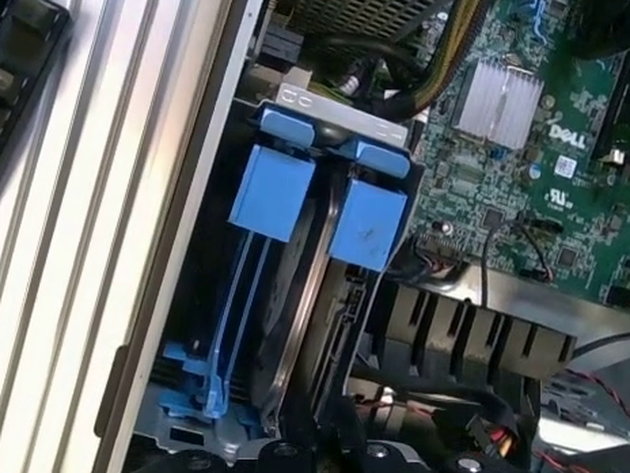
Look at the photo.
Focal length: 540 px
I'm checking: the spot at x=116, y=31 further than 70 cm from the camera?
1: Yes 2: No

2

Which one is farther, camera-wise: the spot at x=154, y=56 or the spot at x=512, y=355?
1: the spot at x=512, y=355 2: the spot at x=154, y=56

2

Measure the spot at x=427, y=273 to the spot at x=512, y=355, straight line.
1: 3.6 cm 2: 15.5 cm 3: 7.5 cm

3

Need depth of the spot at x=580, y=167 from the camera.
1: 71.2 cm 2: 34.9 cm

2

